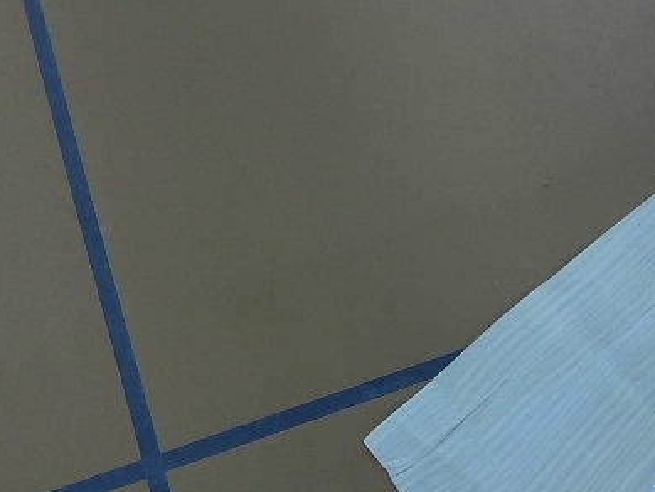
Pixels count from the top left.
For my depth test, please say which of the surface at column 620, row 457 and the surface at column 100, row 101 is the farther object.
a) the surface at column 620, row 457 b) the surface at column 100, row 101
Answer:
b
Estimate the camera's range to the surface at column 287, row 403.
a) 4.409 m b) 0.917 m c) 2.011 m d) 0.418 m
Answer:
d
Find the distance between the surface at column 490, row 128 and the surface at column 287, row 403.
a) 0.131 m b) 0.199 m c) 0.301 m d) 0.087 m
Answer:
b
